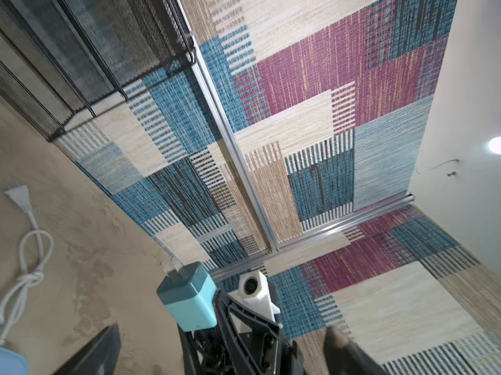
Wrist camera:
Prompt: Please report the left/right offset of the teal plug from the gripper. In millimetres, please. Format: JSON Positive means left.
Response: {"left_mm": 25}

Prompt: How far ahead of your fingertips is the teal plug, counting only the way the gripper faces, in millimetres? Format: JSON
Response: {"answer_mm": 36}

